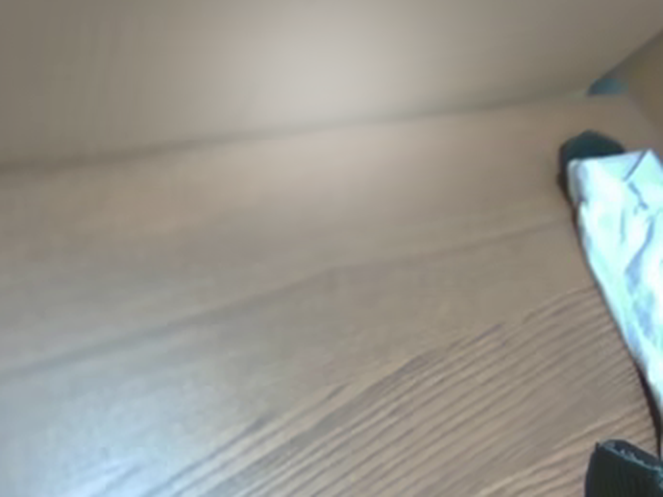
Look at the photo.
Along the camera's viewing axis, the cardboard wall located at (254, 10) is 18 inches out.
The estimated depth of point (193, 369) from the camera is 18 inches.
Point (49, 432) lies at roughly 16 inches from the camera.
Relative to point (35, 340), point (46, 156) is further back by 3 inches.
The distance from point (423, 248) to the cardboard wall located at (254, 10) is 12 inches.
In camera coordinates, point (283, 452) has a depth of 18 inches.
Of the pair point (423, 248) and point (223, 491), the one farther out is point (423, 248).
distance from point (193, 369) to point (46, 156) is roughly 8 inches
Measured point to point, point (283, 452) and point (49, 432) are 7 inches apart.
